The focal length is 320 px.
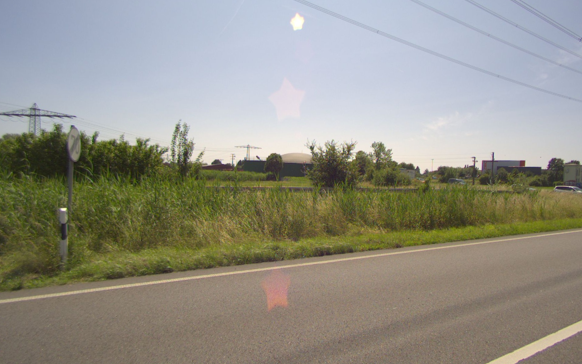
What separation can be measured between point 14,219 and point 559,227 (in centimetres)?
1757

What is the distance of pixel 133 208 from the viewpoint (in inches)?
308

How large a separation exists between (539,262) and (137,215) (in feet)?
29.7

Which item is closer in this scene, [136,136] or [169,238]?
[169,238]

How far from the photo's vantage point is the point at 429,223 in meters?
11.7

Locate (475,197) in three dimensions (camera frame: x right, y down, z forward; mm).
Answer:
(8683, 690, 14939)

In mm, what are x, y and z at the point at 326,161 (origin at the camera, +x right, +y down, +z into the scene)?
(2248, -1273, 20531)

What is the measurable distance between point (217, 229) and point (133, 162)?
25.5 feet

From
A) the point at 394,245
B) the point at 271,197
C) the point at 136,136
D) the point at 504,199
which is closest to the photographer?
the point at 394,245

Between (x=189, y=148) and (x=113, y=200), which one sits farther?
(x=189, y=148)

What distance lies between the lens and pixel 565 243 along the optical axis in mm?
8836

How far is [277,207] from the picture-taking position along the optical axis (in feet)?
32.0

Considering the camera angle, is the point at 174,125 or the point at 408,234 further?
the point at 174,125

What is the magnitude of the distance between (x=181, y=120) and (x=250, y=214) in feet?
27.5

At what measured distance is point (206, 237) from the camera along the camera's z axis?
8080 millimetres

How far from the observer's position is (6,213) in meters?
6.81

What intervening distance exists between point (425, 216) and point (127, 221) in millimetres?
9773

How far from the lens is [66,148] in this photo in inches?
220

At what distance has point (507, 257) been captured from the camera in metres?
6.93

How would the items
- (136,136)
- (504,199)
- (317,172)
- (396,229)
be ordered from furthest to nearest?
(317,172) → (504,199) → (136,136) → (396,229)

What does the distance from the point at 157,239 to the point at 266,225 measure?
3.07 meters

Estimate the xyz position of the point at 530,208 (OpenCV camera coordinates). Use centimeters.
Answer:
(1222, 129, 1616)

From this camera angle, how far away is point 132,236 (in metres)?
7.35
